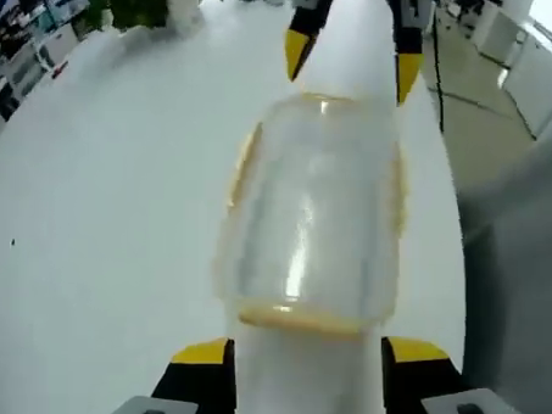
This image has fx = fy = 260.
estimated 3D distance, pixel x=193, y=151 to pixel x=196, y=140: 1.8 cm
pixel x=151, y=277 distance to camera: 21.6 cm
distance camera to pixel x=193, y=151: 28.7 cm
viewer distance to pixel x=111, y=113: 35.1 cm
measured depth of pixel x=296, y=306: 19.6 cm
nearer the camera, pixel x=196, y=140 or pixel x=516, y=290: pixel x=516, y=290
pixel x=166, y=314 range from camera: 19.9 cm
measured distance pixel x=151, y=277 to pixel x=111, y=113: 30.5 cm
